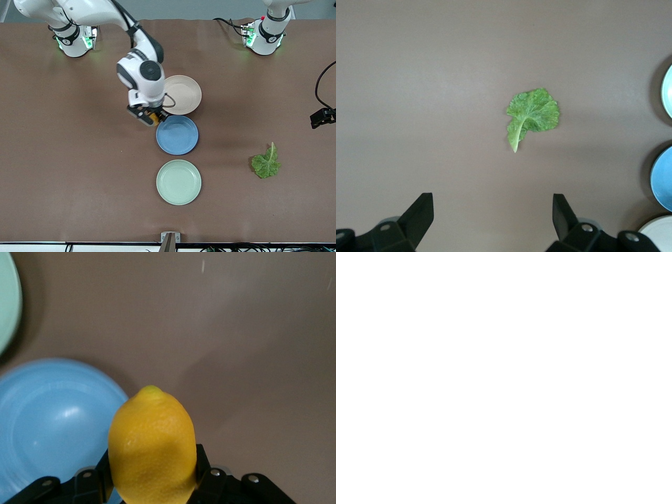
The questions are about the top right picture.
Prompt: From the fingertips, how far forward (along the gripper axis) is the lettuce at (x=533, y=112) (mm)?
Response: approx. 355 mm

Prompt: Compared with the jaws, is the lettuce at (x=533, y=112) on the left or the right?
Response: right

